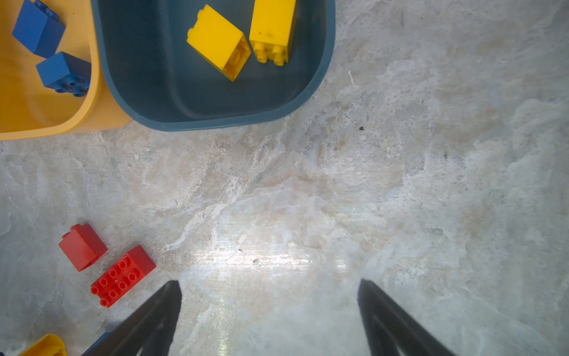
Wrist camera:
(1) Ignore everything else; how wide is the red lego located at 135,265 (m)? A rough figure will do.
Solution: 0.03 metres.
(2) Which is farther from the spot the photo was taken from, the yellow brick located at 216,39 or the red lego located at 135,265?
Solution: The red lego.
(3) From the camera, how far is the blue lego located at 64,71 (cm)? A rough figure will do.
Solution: 18 centimetres.
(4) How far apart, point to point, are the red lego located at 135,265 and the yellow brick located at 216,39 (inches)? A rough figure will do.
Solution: 9 inches.
